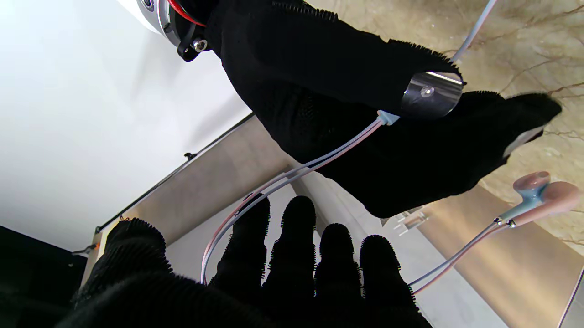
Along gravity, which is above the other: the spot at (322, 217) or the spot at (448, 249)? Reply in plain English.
The one that's higher is the spot at (322, 217).

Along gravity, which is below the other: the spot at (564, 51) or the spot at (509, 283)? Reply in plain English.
Of the spot at (564, 51) and the spot at (509, 283), the spot at (564, 51) is lower.

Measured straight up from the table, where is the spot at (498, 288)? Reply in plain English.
Relative to the table, the height of the spot at (498, 288) is 9.9 cm.

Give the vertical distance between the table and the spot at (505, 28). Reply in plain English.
Relative to the table, the height of the spot at (505, 28) is 0.0 cm.

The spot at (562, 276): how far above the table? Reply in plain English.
Relative to the table, the height of the spot at (562, 276) is 2.3 cm.

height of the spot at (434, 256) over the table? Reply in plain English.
Measured up from the table, the spot at (434, 256) is at 13.9 cm.

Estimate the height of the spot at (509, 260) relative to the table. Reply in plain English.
Measured up from the table, the spot at (509, 260) is at 5.6 cm.

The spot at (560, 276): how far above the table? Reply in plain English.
Relative to the table, the height of the spot at (560, 276) is 2.5 cm.

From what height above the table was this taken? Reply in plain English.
The lens's height over the table is 22.9 cm.

